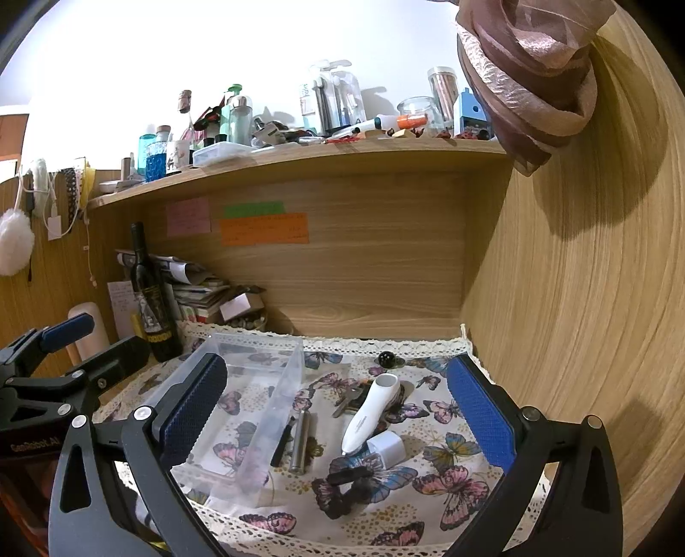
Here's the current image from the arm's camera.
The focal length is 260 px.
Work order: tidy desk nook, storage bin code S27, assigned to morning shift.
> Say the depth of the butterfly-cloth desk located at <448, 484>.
200 mm
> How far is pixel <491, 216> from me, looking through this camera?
336 mm
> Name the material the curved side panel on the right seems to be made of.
Wood or wood-look laminate
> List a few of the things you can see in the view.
A dark bottle, sticky notes, a shelf of small items, a clear tray, keys
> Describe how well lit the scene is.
The scene is brightly lit, with the wall above the shelf looking almost washed out.
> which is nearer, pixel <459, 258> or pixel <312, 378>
pixel <312, 378>
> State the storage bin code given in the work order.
The storage bin code is S27.
